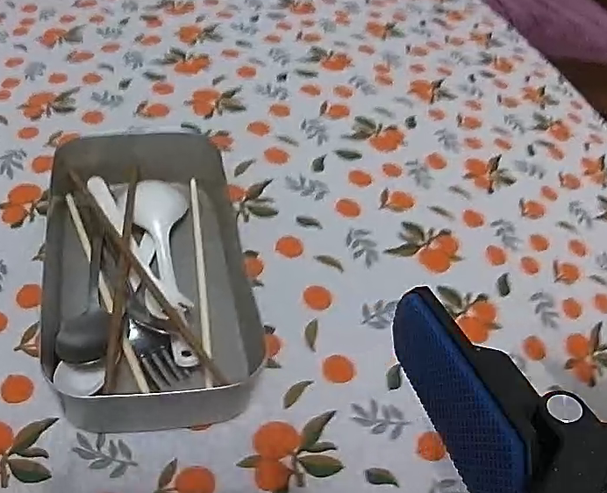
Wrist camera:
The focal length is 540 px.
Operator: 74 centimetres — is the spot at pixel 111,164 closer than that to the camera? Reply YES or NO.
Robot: YES.
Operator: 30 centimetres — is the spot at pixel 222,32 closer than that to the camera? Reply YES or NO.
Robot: NO.
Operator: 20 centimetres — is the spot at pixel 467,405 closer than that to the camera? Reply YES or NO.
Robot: YES.
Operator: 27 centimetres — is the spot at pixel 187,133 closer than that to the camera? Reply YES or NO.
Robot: NO.
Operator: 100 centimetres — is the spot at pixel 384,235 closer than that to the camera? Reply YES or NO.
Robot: YES.
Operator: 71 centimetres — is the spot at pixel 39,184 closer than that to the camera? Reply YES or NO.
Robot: YES.
